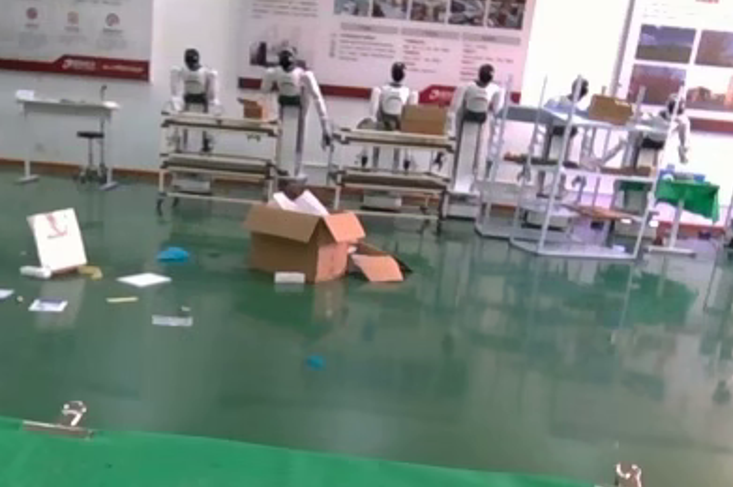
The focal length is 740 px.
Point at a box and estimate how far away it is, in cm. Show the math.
Pixel: (291, 242)
Edges: (252, 240), (347, 249)
Apparent size = √((347 − 252)² + (249 − 240)²) = 95 px
Actual size ≈ 56.8 cm
Depth = focal length × actual size ÷ apparent size = 740 × 56.8 ÷ 95 = 442.4 cm
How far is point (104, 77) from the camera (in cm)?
580.0
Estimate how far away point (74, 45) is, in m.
5.734
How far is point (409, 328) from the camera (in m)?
3.797
